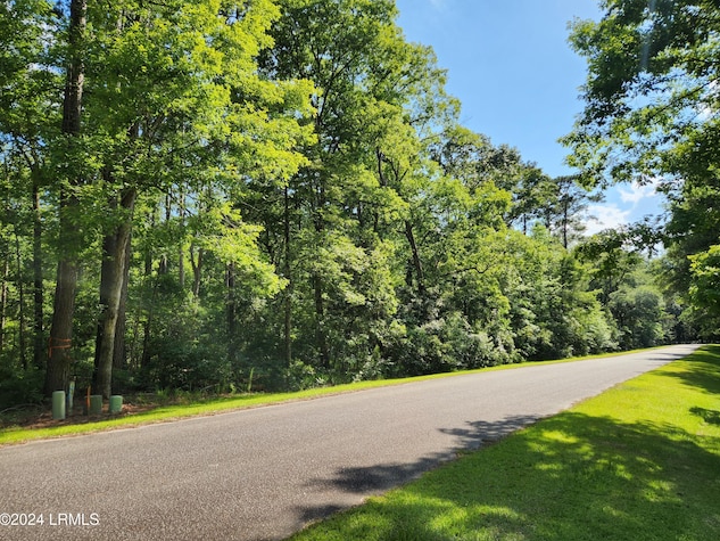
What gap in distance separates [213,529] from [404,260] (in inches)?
902

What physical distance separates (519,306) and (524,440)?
88.1 ft

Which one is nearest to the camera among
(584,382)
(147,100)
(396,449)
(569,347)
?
(396,449)

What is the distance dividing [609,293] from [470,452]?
187ft

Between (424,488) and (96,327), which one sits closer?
(424,488)

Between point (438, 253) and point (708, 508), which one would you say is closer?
point (708, 508)

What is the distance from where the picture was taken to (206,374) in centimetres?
1536

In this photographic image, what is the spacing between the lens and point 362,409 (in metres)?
9.57

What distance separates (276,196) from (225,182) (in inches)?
330

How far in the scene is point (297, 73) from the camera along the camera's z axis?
19.3 meters

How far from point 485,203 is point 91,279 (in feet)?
72.9

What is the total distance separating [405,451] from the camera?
624 cm

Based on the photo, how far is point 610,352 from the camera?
43711mm

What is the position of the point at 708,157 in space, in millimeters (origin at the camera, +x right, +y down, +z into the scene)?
(6304, -2038, 7389)

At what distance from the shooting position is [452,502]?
171 inches

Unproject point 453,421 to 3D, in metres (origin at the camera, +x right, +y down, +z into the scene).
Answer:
(1.89, 3.05, 8.25)

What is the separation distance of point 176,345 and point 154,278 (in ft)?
11.9

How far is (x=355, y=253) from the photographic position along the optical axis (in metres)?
18.3

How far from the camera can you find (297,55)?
19372mm

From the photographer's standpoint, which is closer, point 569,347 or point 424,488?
point 424,488

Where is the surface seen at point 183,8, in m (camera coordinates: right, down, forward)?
(-4.37, -6.48, 10.18)

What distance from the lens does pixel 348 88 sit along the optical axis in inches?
801

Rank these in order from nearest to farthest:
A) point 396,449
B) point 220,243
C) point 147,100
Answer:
point 396,449
point 147,100
point 220,243
